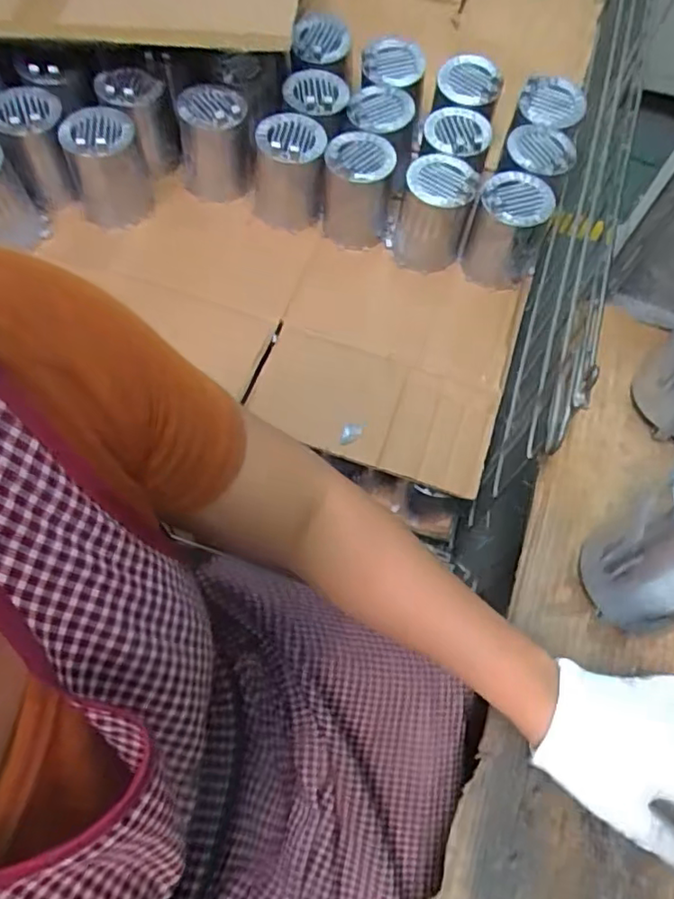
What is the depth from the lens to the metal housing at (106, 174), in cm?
76.9
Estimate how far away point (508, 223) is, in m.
0.729
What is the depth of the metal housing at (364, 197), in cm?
79.7
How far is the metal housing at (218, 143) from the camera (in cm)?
79.6
